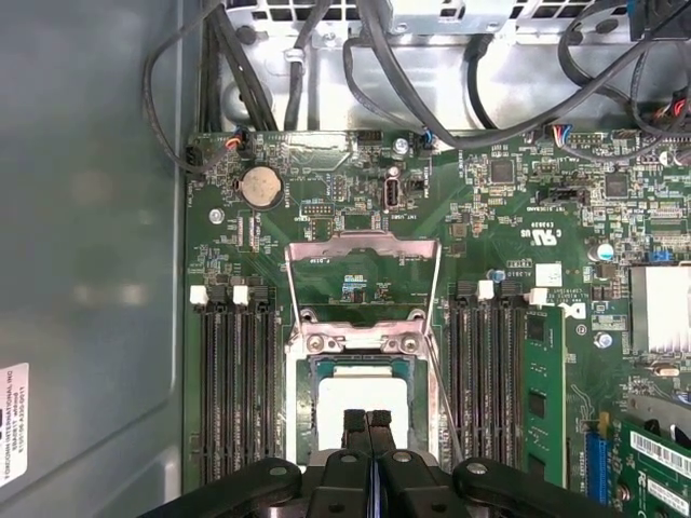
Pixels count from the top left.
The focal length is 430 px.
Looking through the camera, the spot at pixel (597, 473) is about 20.2 centimetres away.
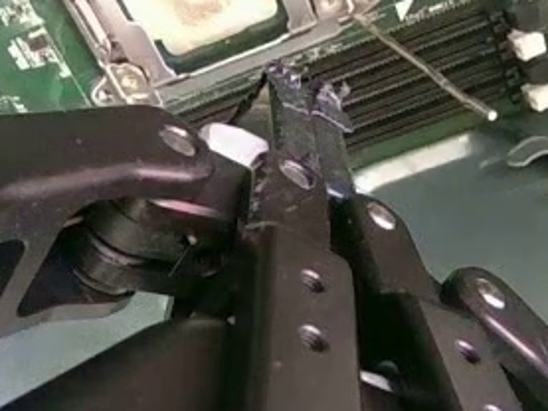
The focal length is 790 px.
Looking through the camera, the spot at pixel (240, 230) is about 10.9 centimetres away.
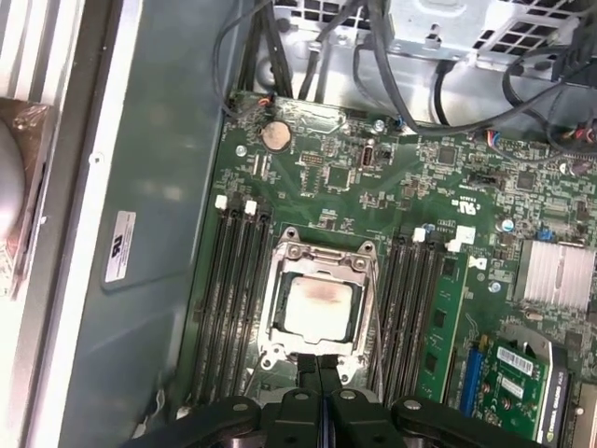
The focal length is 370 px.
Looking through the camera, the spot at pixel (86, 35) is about 11.8 centimetres away.
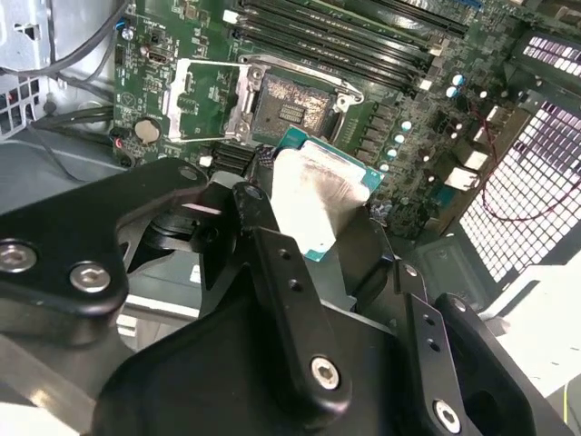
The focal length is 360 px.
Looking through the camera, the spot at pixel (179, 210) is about 9.9 centimetres away.
